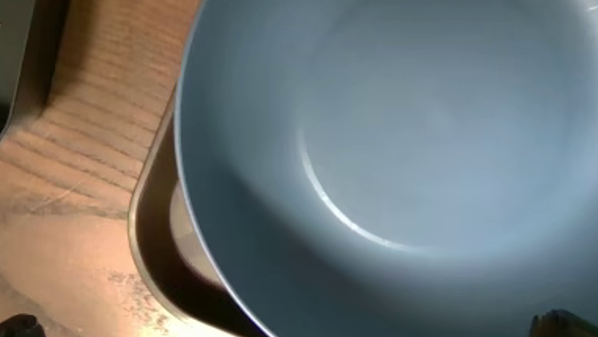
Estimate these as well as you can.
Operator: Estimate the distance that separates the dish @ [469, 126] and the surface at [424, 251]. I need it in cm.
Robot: They're about 5.7 centimetres apart.
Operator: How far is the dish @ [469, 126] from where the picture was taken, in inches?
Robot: Approximately 8.5 inches.
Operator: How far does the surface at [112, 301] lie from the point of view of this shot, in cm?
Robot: I'd say 23.2 centimetres.
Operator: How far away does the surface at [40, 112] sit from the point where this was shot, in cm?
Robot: The depth is 20.8 centimetres.
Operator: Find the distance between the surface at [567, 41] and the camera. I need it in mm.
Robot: Its depth is about 208 millimetres.
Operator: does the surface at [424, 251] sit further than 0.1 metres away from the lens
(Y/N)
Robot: Y
